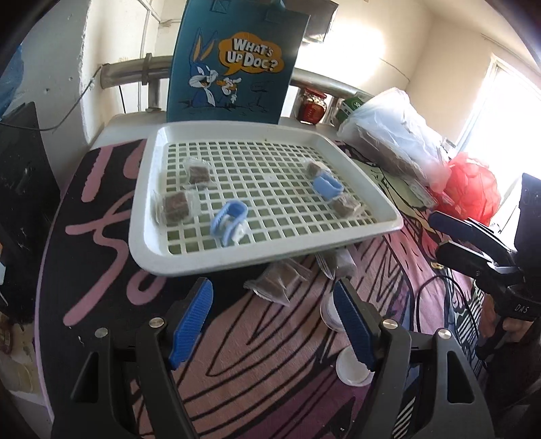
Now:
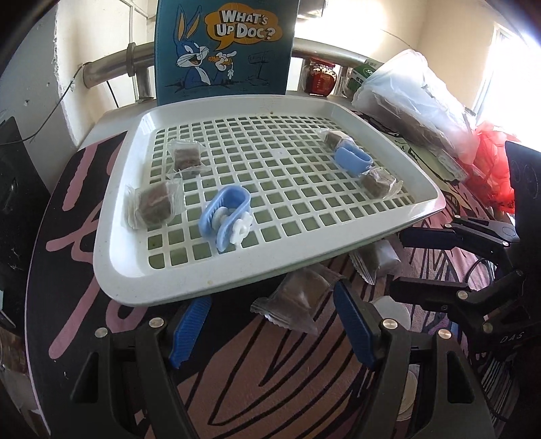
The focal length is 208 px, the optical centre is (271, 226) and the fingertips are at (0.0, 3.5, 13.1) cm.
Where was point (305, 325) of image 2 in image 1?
[282, 300]
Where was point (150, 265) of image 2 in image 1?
[170, 251]
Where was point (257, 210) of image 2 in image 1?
[250, 220]
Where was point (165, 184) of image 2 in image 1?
[184, 193]
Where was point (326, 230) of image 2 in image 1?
[299, 238]
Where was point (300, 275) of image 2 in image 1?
[278, 266]
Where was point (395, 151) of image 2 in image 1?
[365, 181]
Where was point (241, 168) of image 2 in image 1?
[239, 186]
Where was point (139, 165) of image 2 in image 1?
[157, 174]
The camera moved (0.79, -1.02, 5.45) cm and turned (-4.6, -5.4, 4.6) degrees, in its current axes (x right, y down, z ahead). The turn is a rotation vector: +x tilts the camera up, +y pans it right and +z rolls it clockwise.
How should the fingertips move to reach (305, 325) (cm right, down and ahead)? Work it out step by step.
Same point in image 1: (282, 300)
Lens distortion: small
Without the rotation = (282, 300) rotated by (4.6, 5.4, -4.6) degrees = (306, 280)
Disparity in y = 280 - 325 = -45 px
Pixels from centre = 280 - 226 = 54 px
Depth = (focal length * move down - pixels from centre * move ahead) / disparity = (208 * (-1.02) - 54 * 5.45) / (-45) = (-212.16 - 294.3) / (-45) = -506.46 / (-45) = 11.3 cm
Right of the camera ~ 2.0 cm
Down from the camera ~ 5.9 cm
From the fingertips = (right, down, depth) - fingertips = (2.0, 5.9, 11.3) - (0.0, 3.5, 13.1) = (2.0, 2.4, -1.8) cm
Between the fingers? maybe
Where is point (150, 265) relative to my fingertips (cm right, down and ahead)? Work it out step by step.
Same point in image 1: (170, 251)
Lens distortion: too large to triangulate
Depth by eye ~ 11.5 cm
Right of the camera ~ -7.7 cm
Down from the camera ~ 2.5 cm
From the fingertips = (right, down, depth) - fingertips = (-7.7, 2.5, 11.5) - (0.0, 3.5, 13.1) = (-7.7, -1.0, -1.6) cm
Between the fingers? no
